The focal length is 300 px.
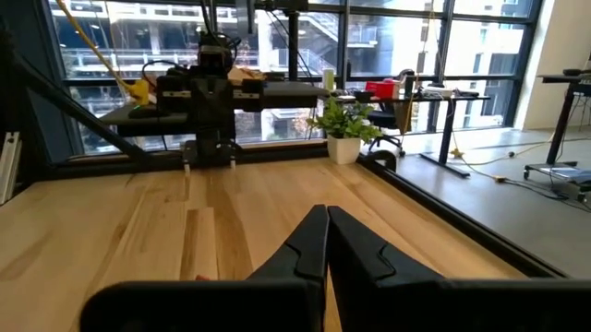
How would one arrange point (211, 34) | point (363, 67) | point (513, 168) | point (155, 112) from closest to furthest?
1. point (211, 34)
2. point (155, 112)
3. point (513, 168)
4. point (363, 67)

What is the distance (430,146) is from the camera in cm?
402.0

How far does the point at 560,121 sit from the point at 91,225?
3978mm

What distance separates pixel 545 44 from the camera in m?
4.536

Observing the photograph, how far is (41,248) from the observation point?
0.409 metres

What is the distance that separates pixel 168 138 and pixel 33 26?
239.1 cm

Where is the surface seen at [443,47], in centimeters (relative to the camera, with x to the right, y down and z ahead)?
(210.1, -176.9, 440.7)

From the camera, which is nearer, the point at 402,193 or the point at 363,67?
the point at 402,193

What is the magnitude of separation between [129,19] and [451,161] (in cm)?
395.4

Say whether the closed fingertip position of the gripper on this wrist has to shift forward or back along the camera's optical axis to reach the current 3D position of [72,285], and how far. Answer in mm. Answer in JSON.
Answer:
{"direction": "forward", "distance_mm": 234}

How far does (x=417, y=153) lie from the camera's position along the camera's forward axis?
12.395 feet

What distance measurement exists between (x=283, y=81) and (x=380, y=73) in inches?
127.93

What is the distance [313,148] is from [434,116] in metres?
4.108

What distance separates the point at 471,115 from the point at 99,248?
18.162 ft

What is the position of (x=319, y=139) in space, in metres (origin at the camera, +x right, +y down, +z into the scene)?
(0.056, -0.083, 0.913)

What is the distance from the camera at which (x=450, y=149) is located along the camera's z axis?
382.8 centimetres

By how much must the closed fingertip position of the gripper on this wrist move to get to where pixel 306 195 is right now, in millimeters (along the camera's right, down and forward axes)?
(-1, 38, 483)

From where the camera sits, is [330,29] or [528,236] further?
[330,29]

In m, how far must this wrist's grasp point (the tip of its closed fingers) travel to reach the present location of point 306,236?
0.032

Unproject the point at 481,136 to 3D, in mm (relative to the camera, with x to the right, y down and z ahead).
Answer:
(2870, -495, 4757)

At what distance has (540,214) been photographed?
240.7 centimetres

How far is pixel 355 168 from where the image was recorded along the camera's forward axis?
0.744 m

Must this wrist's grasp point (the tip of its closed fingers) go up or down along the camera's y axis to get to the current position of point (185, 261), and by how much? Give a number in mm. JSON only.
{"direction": "down", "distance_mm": 105}

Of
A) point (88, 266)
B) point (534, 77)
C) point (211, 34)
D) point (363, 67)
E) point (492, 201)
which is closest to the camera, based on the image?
point (88, 266)

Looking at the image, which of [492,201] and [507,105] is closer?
[492,201]

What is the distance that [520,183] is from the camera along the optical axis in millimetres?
2984

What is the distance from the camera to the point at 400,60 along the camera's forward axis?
4315 mm
